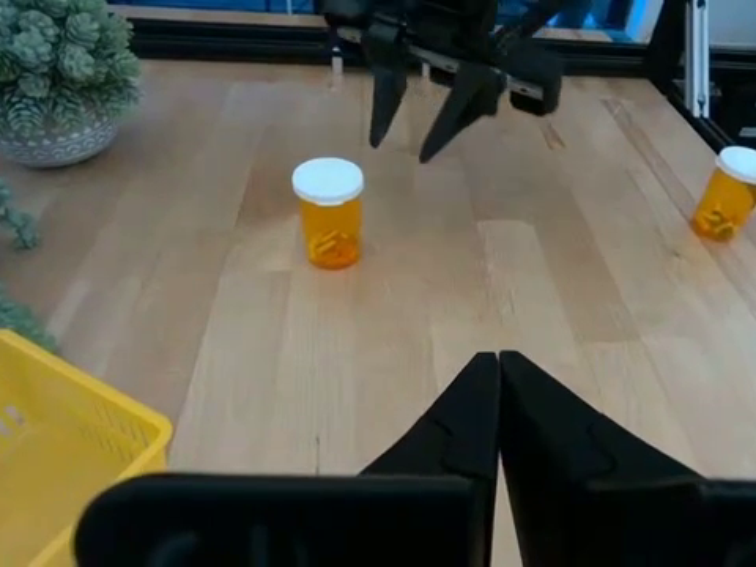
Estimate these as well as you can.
Measure longest side of the pill bottle located at [326, 180]. In centimetres, please. Answer in JSON. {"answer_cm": 7.5}
how wide would u say the pill bottle located at [326, 180] is
In centimetres, please. Answer in JSON. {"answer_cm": 3.8}
Estimate how far from the lens the pill bottle located at [326, 180] is. In centimetres, please. Answer in JSON. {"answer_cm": 32.5}
